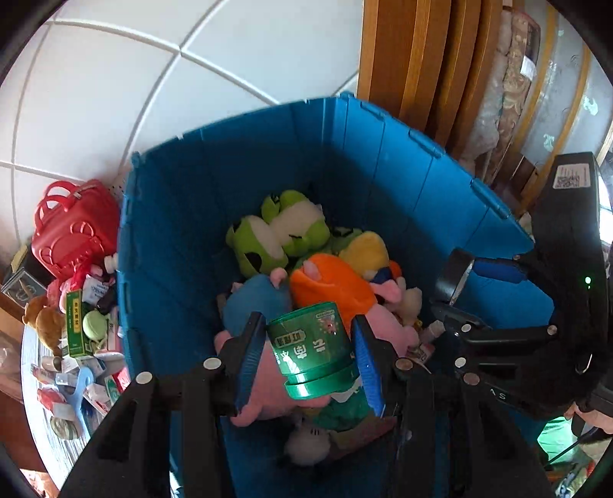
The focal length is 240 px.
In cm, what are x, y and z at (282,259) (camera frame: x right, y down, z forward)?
(-4.6, 0.1, 44.8)

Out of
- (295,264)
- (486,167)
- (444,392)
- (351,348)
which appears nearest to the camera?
(444,392)

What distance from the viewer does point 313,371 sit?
0.329 feet

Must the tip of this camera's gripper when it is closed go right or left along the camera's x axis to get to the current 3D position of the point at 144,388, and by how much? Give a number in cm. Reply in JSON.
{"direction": "left", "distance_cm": 5.6}

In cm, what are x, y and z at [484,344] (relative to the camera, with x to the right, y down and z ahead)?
(13.3, 6.4, 13.1)

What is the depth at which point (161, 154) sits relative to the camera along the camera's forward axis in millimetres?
305

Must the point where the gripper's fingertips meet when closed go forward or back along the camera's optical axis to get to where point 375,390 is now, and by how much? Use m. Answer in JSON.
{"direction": "back", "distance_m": 0.059}

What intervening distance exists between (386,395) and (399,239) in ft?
1.193

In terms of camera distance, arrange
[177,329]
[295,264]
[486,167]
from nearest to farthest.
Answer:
[177,329] < [295,264] < [486,167]

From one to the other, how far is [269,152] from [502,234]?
0.399 meters

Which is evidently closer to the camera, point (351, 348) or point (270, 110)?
point (351, 348)

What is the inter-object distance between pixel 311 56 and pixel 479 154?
2.530 feet

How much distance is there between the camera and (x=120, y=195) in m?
0.507

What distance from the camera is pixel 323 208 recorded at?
0.549 metres

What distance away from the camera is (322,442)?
0.241 m

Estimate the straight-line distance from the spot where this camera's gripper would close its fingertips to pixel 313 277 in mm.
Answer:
156

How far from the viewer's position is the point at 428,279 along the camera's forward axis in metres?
0.350

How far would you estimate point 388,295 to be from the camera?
325mm

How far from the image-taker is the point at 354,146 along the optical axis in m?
0.400

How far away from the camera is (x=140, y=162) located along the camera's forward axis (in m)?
0.267

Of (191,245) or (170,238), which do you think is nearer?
(170,238)

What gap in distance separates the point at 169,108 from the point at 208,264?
0.395 metres

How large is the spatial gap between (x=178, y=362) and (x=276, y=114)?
1.316 ft

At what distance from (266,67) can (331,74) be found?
0.592 feet

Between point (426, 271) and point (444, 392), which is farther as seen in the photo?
point (426, 271)

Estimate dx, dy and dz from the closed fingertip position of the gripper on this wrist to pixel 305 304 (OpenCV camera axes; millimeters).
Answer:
(-1, 22, 165)

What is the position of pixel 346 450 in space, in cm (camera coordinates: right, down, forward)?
(6.2, 29.7, 27.3)
